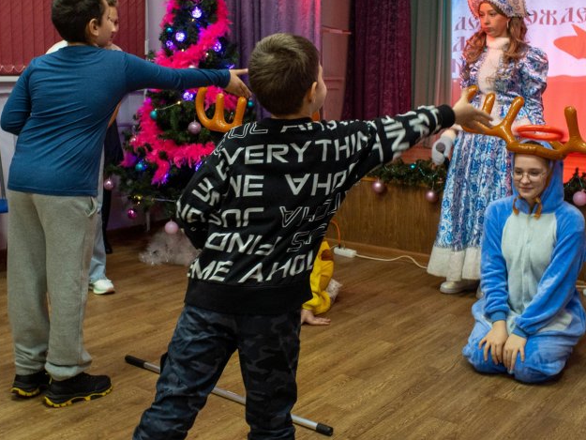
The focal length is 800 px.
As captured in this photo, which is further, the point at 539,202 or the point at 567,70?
the point at 567,70

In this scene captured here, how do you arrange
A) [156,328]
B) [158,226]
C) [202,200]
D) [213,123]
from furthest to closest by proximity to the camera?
[158,226] > [156,328] > [213,123] > [202,200]

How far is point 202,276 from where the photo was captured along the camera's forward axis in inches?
73.3

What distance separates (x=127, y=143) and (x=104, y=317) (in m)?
1.60

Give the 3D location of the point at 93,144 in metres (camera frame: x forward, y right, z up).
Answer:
(2.67, -0.67, 0.26)

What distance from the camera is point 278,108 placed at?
1.83 metres

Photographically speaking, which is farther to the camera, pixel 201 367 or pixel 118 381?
pixel 118 381

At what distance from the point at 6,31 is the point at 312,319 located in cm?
262

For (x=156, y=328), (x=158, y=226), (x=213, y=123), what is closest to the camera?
(x=213, y=123)

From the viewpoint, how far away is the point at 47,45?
504 centimetres

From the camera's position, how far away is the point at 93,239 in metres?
2.79

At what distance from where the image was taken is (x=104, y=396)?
297 centimetres

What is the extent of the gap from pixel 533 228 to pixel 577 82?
127 inches

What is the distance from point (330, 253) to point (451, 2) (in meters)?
3.20

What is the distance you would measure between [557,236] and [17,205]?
2084mm

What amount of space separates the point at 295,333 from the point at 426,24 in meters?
5.03

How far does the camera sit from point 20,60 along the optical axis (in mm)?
4880

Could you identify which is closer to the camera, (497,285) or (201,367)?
(201,367)

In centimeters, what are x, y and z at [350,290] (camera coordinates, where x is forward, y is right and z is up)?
(451, 32, -39)

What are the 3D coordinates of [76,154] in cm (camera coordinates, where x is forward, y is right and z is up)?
(262, -72, 22)

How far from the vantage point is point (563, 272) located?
10.5 ft

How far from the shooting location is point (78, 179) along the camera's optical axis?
2627 millimetres

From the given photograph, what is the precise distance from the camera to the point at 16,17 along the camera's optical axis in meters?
4.82
